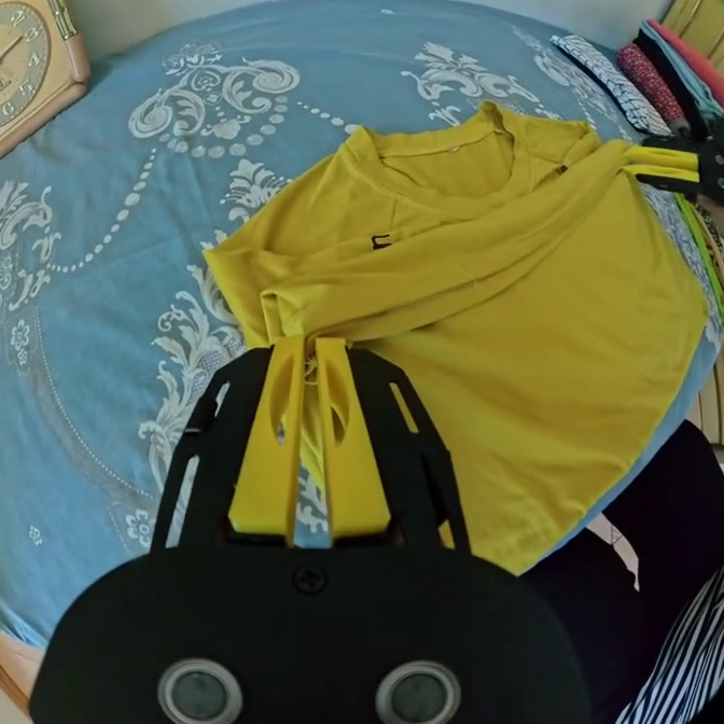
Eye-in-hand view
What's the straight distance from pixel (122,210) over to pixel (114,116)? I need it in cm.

20

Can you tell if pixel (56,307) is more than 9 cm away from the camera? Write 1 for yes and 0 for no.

1

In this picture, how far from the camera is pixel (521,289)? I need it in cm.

28

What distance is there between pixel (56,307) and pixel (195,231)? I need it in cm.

18

